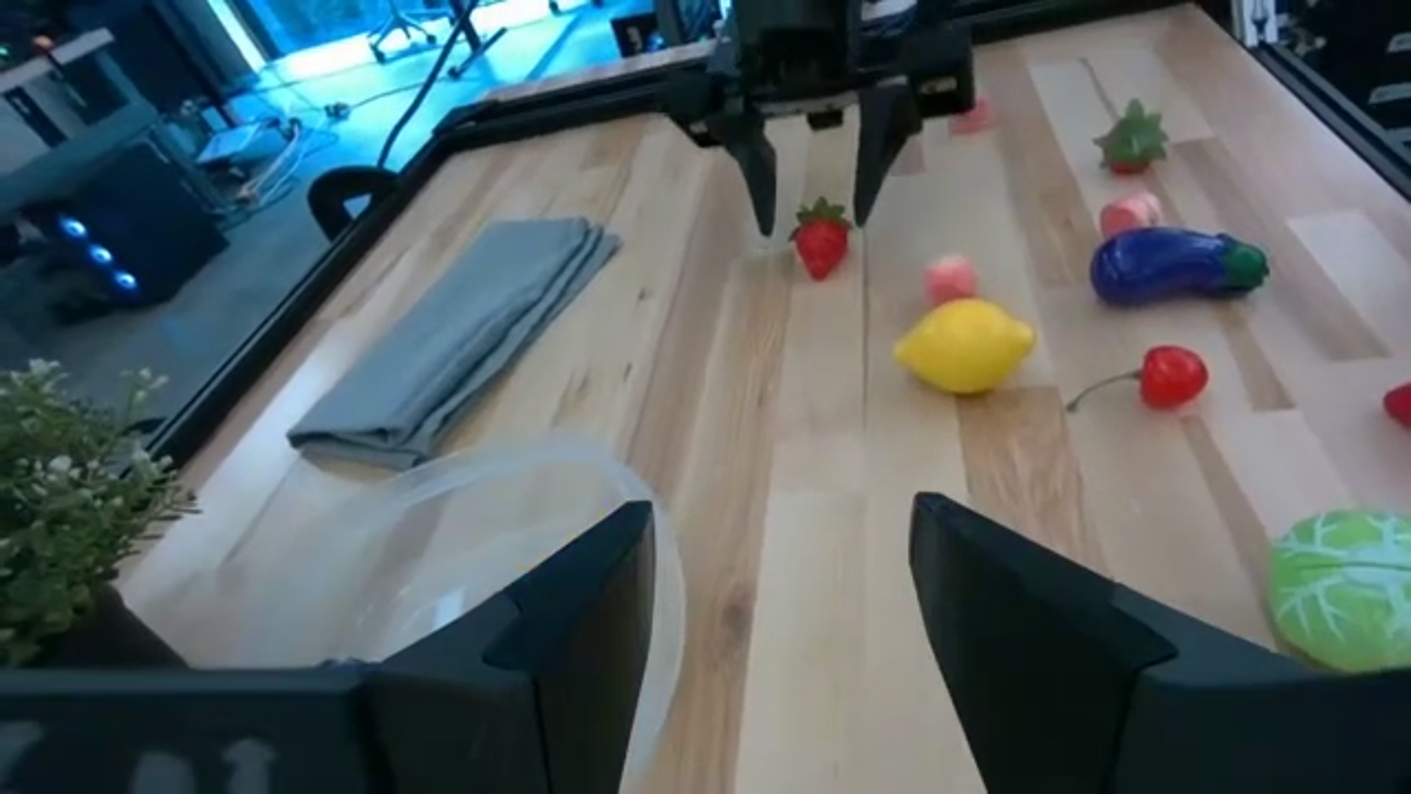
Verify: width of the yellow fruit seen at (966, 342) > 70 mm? no
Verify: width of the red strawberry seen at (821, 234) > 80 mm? no
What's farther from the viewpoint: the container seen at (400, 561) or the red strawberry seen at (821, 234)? The red strawberry lies farther out.
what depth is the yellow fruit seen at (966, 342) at The yellow fruit seen at (966, 342) sits about 32.6 cm away.
